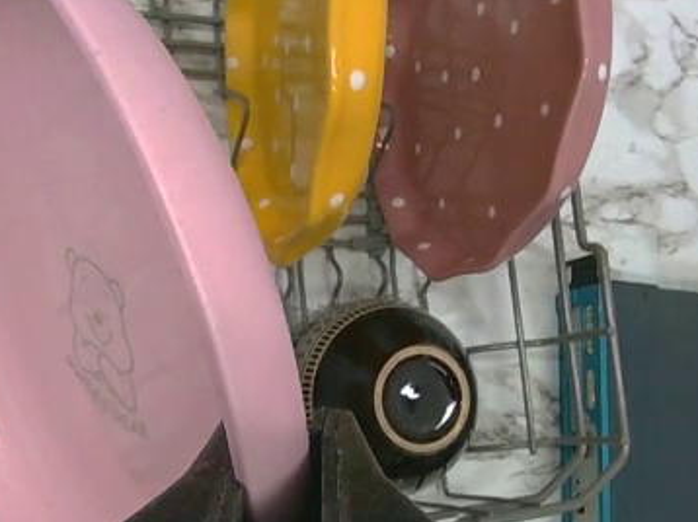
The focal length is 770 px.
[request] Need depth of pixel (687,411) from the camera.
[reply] 47.5 cm from the camera.
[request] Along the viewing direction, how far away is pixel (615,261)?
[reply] 53.3 cm from the camera.
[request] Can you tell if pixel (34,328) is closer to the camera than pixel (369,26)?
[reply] Yes
